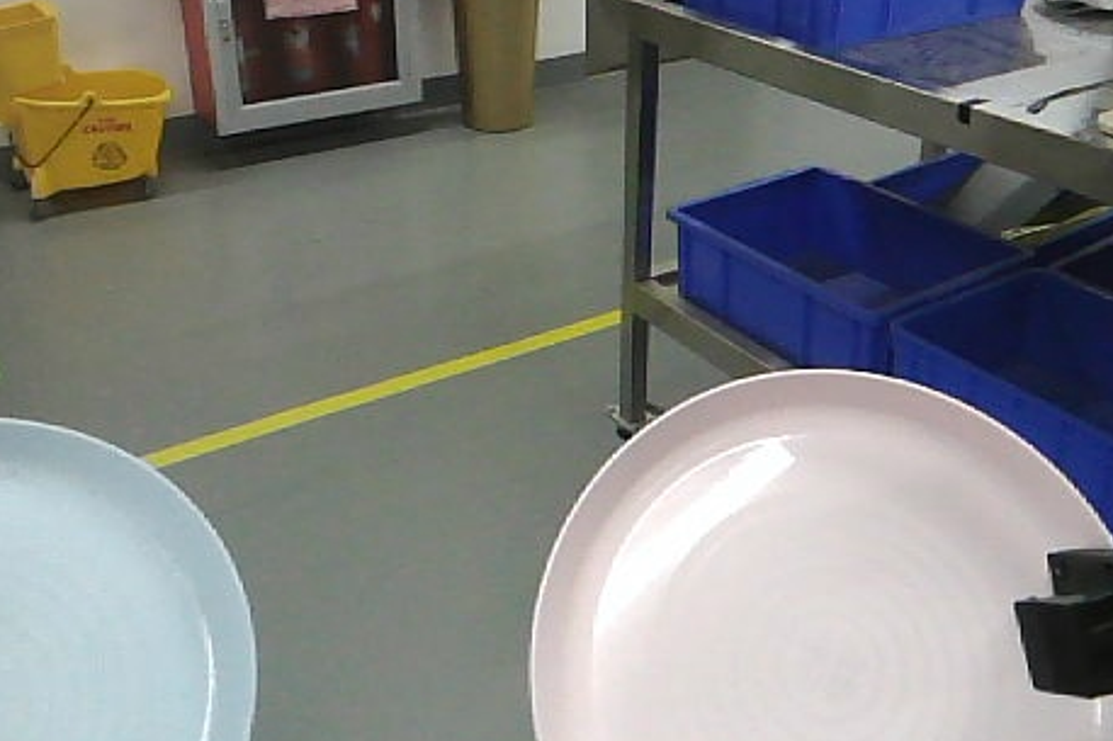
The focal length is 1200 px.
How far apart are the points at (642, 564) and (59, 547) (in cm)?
20.3
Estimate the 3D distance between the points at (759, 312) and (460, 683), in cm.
73.3
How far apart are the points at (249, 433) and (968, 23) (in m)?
1.55
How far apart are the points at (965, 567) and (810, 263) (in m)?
1.82
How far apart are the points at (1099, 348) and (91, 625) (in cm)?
164.3
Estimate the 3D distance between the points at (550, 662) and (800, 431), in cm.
11.3
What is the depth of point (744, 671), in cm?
38.0
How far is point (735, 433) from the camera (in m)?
0.41
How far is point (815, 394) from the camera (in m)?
0.40
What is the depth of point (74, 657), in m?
0.40
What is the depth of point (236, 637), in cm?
41.3
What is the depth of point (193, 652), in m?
0.41
